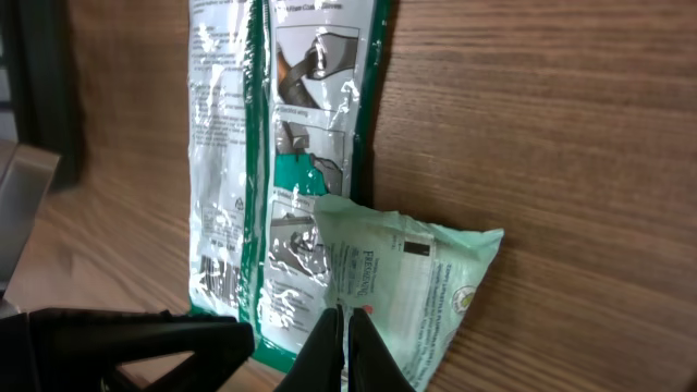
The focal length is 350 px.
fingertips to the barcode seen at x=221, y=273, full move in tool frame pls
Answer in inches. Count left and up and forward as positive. [3.3, -3.0, 4.8]
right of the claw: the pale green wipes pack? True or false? True.
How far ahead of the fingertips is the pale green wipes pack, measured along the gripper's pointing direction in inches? 1.8
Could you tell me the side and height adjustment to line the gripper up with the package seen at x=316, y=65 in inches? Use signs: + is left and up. [0.6, 2.2]
